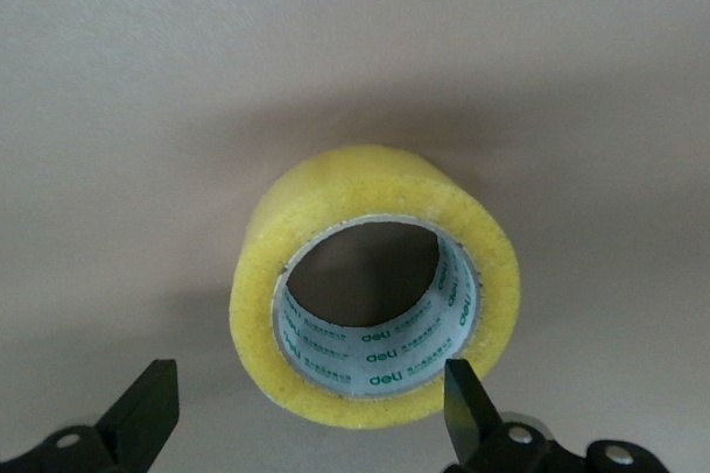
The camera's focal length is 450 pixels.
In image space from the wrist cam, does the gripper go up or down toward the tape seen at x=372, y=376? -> down
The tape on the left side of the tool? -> no
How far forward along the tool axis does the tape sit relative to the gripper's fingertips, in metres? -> 0.018
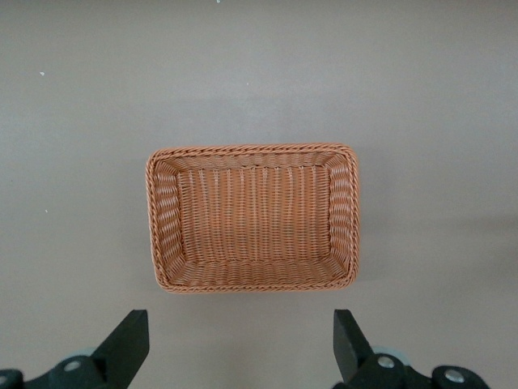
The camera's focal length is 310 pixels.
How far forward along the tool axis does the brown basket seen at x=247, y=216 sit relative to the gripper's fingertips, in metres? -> 0.409
